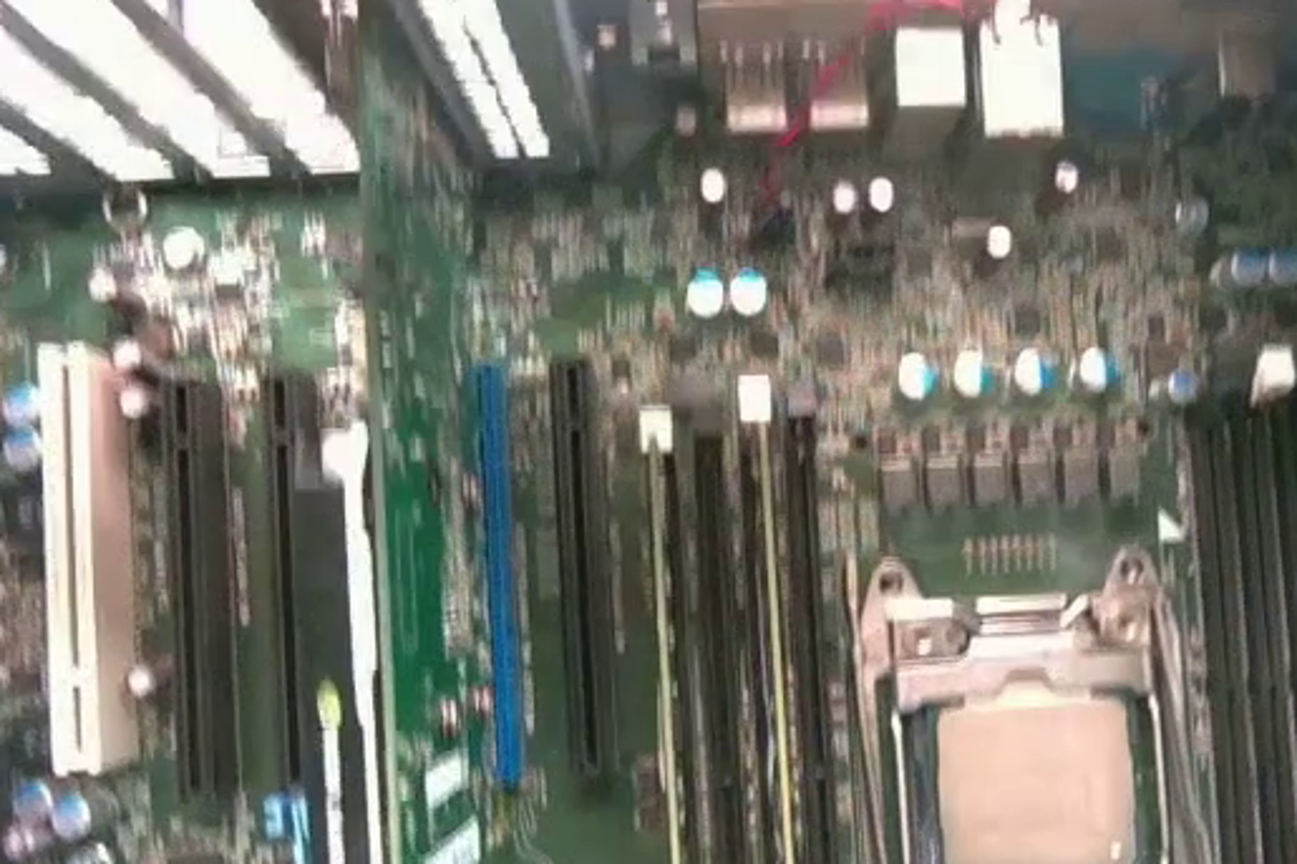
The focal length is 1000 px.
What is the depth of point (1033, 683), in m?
0.221
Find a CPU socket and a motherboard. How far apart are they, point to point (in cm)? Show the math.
CPU socket: pixel (1026, 714), depth ≈ 22.0 cm
Motherboard: pixel (550, 598), depth ≈ 22.0 cm
Gap across the image ≈ 10.8 cm
Depth gap = 22.0 - 22.0 = 0.0 cm
Straight-line distance = √(gap across the image² + depth gap²) = √(10.8² + 0.0²) = 10.8 cm
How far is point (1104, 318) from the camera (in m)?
0.231
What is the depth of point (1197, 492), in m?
0.230
